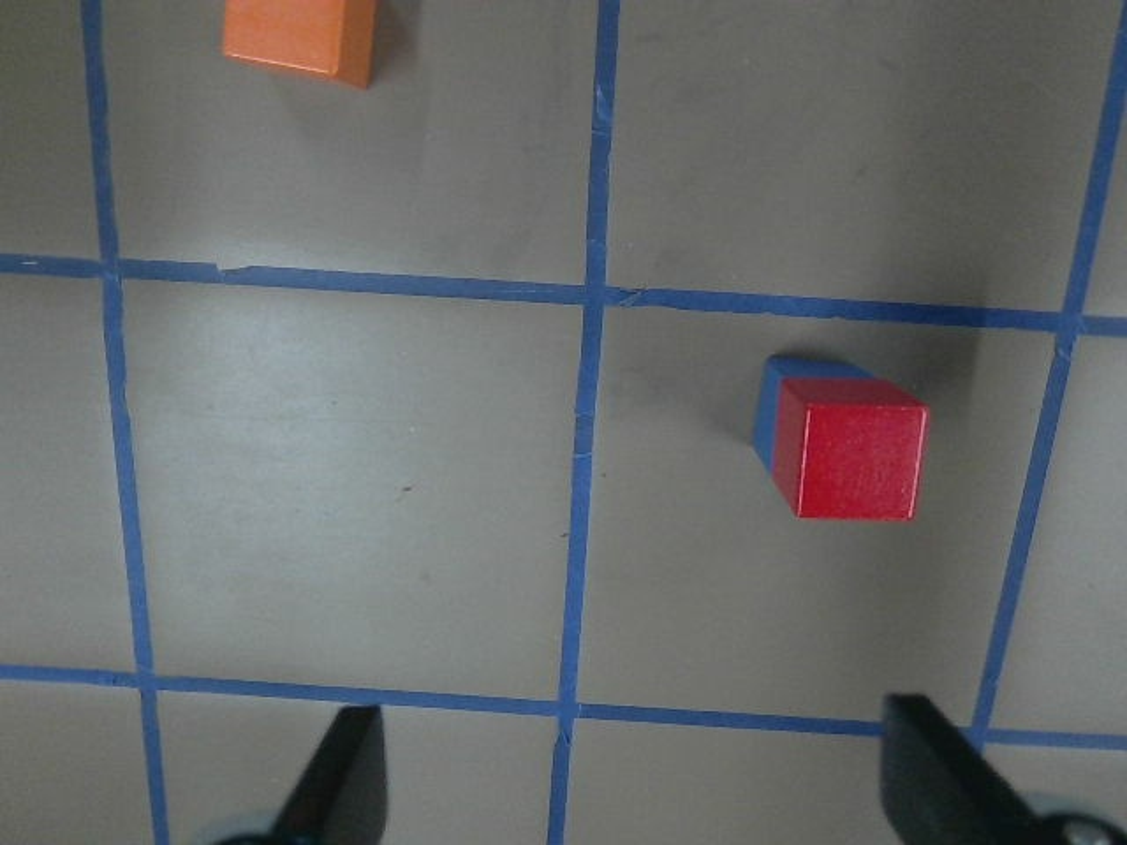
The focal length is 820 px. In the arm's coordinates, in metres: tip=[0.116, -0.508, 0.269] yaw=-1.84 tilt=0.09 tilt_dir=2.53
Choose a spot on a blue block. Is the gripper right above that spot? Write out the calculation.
Blue block: pixel (780, 368)
Spot straight below the gripper: (606, 427)
Gap right in the picture ~ 0.084 m
Gap up in the picture ~ 0.033 m
Picture right, in the arm's axes = (cos(yaw), sin(yaw)) = (cos(-1.84), sin(-1.84)) = (-0.266, -0.964)
Picture up, in the arm's axes = (-sin(yaw), cos(yaw)) = (0.964, -0.266)
Move = gap right * picture right + gap up * picture up = 0.084 * (-0.266, -0.964) + 0.033 * (0.964, -0.266) = (0.009, -0.090) m
New position = tip + move = (0.116, -0.508) + (0.009, -0.090) = (0.125, -0.598) m
Length of the move = sqrt(0.009**2 + (-0.090)**2) = 0.090 m
Lined up (within 0.02 m)? 0.090 >= 0.02, so no
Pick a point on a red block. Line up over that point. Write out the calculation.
Red block: pixel (851, 435)
Spot straight below the gripper: (606, 427)
Gap right in the picture ~ 0.096 m
Gap up in the picture ~ 0.015 m
Picture right, in the arm's axes = (cos(yaw), sin(yaw)) = (cos(-1.84), sin(-1.84)) = (-0.266, -0.964)
Picture up, in the arm's axes = (-sin(yaw), cos(yaw)) = (0.964, -0.266)
Move = gap right * picture right + gap up * picture up = 0.096 * (-0.266, -0.964) + 0.015 * (0.964, -0.266) = (-0.011, -0.097) m
New position = tip + move = (0.116, -0.508) + (-0.011, -0.097) = (0.105, -0.605) m
Length of the move = sqrt((-0.011)**2 + (-0.097)**2) = 0.098 m
Lined up already (within 0.02 m)? 0.098 >= 0.02, so no
